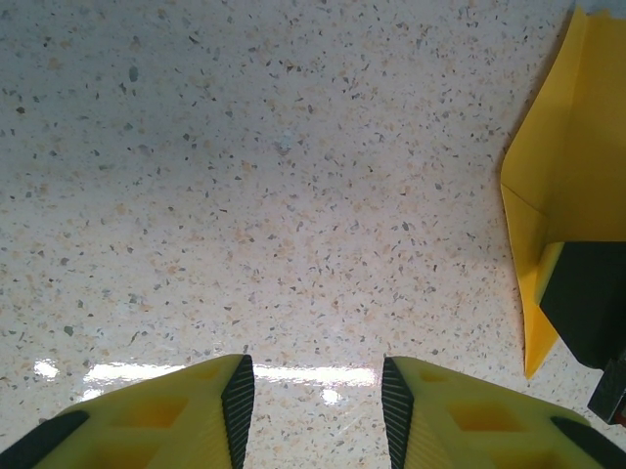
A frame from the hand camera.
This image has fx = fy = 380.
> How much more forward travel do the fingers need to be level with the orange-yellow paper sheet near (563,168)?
14.3 cm
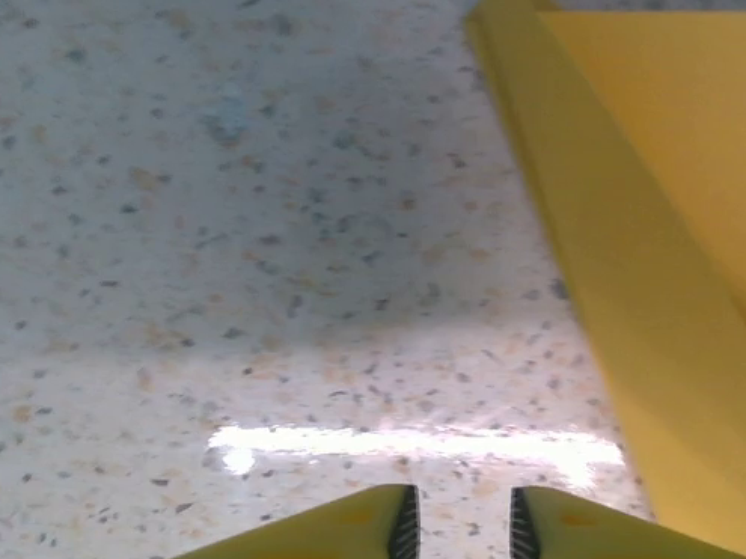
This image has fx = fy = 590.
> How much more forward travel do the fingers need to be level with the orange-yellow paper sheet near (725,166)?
5.4 cm
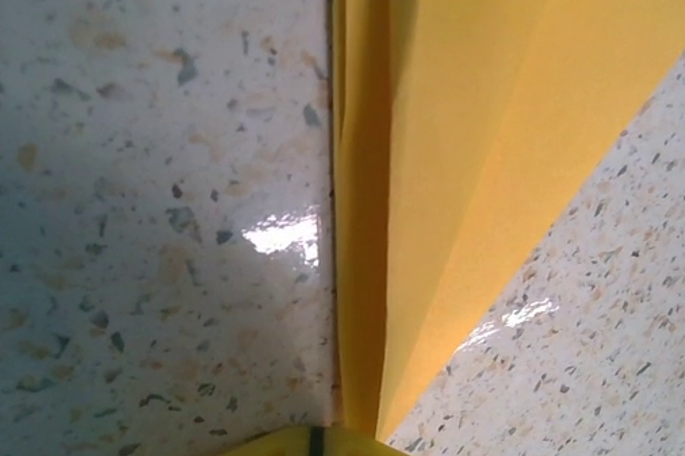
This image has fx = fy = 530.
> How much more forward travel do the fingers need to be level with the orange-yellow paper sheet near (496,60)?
1.3 cm
